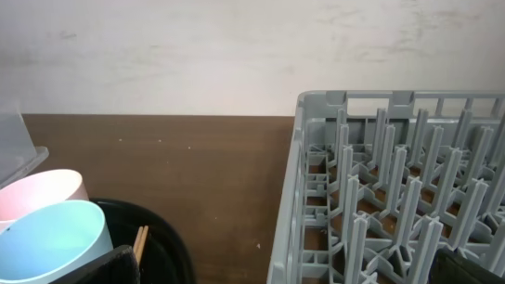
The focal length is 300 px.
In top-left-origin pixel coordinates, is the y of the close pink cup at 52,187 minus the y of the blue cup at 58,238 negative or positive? Negative
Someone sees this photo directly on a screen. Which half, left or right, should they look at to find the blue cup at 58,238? Left
